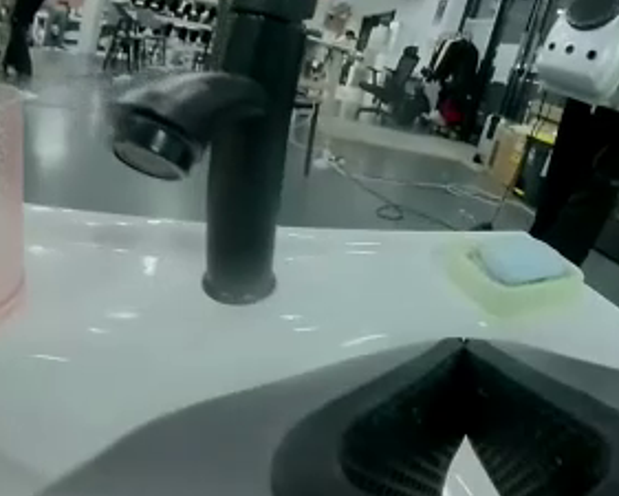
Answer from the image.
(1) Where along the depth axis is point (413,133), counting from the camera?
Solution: Roughly 3.76 m from the viewpoint.
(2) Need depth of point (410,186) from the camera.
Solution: The depth is 1.99 m.
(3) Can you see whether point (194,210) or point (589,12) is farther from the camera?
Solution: Point (194,210).
